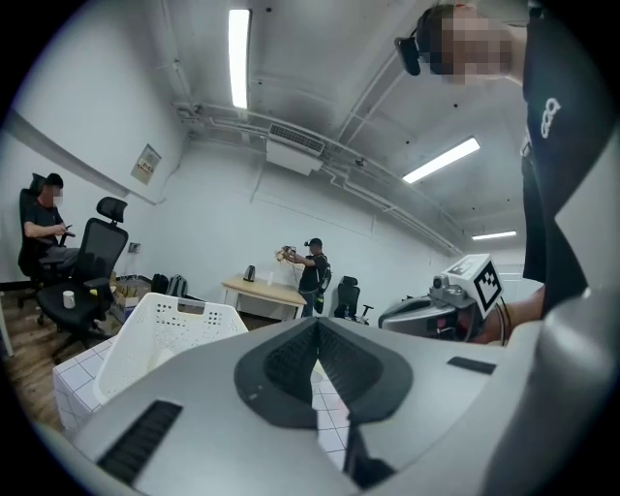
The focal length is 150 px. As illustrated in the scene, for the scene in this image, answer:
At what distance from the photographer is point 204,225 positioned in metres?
2.286

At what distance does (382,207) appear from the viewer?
9.464ft

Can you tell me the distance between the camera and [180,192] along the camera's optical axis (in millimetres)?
2145

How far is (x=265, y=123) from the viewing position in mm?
2155

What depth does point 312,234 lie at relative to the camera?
284.2 cm

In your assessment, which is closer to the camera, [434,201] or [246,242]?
[246,242]

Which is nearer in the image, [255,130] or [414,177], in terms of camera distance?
[414,177]

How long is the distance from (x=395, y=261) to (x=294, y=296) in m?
2.801

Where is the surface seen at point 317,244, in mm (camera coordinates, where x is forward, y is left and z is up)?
(2255, -82, 40)

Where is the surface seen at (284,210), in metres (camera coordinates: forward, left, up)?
(2.722, 0.528, 0.699)

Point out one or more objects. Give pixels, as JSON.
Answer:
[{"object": "ceiling", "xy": [320, 58]}]

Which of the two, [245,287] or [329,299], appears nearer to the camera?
[245,287]

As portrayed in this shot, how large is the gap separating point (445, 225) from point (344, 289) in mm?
4132

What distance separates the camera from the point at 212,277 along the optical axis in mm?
2278

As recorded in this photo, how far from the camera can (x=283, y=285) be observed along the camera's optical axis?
2.474m

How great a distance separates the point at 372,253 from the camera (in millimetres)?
3193

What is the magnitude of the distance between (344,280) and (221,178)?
10.348 ft

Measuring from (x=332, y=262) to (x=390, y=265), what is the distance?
1.575m
